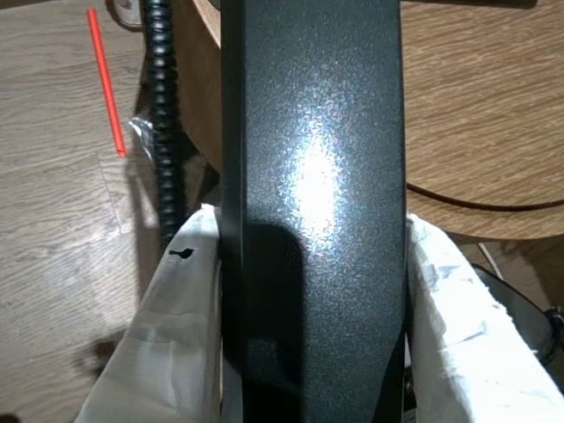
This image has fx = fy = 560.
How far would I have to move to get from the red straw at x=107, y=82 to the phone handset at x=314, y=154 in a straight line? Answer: 84 cm
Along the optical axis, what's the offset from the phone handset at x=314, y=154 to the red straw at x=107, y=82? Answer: 77 cm
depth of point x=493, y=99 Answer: 33 cm
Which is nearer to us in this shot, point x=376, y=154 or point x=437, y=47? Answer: point x=376, y=154
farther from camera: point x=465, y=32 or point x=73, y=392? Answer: point x=73, y=392
